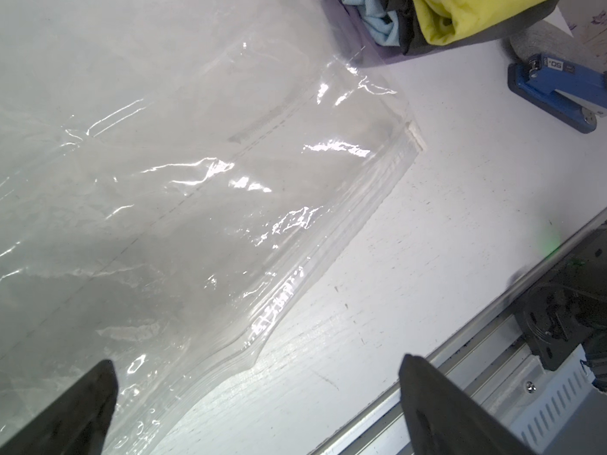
sideways + vertical offset from gripper axis to the cloth near (453, 17) That's 15.2 centimetres right and 11.0 centimetres up.
what's the forward distance to the cloth near (453, 17) from the fingertips along the approach axis 20.8 centimetres more.
